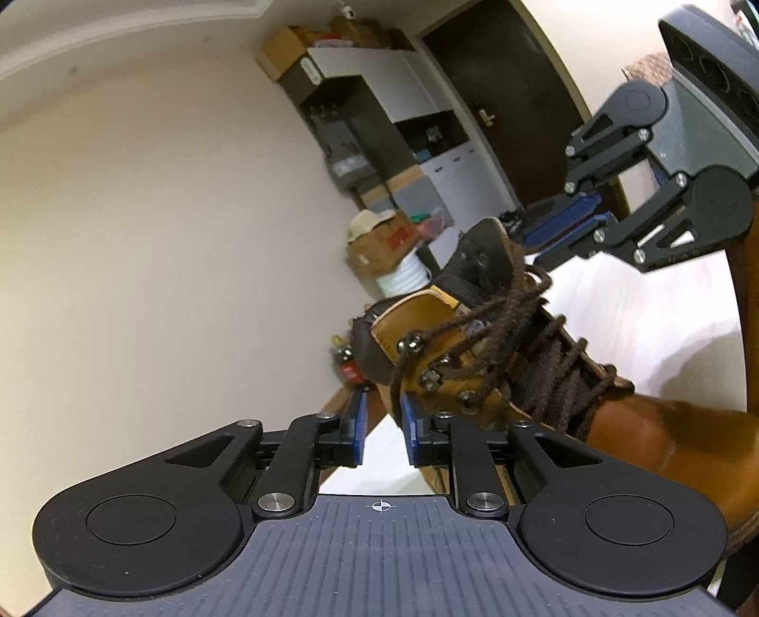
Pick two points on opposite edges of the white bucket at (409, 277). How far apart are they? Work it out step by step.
Actual span ≈ 31.1 cm
Opposite edges: (383, 293), (423, 265)
Apparent span = √((423 − 383)² + (293 − 265)²) = 49 px
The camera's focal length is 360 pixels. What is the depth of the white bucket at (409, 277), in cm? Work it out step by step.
Depth = focal length × actual span ÷ apparent span = 360 × 31.1 ÷ 49 = 228.5 cm
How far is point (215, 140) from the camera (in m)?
1.744
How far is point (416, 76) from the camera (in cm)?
263.4
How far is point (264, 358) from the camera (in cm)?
188.5
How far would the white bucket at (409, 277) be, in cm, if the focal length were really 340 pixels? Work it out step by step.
Depth = focal length × actual span ÷ apparent span = 340 × 31.1 ÷ 49 = 215.8 cm
